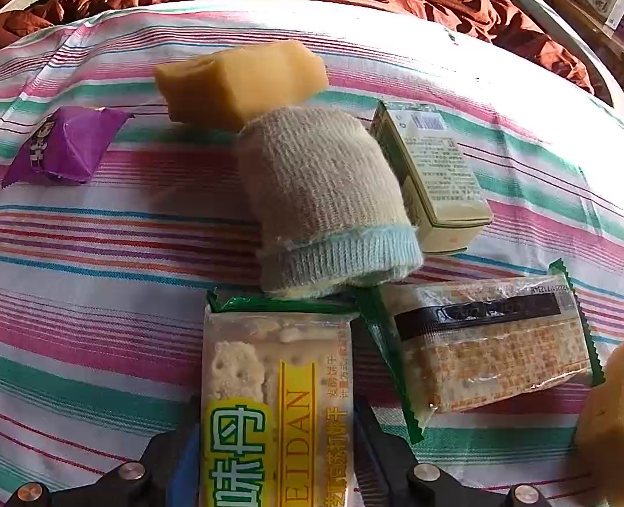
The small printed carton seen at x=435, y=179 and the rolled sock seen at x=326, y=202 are 5.2 centimeters apart.
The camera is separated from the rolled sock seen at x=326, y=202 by 11.2 centimeters.
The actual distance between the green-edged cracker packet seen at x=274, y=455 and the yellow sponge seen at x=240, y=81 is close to 13.9 centimeters.
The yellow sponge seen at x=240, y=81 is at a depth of 13.3 centimeters.
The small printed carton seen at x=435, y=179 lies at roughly 13.5 centimeters from the camera.
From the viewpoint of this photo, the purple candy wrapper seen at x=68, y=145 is 12.6 centimeters away.
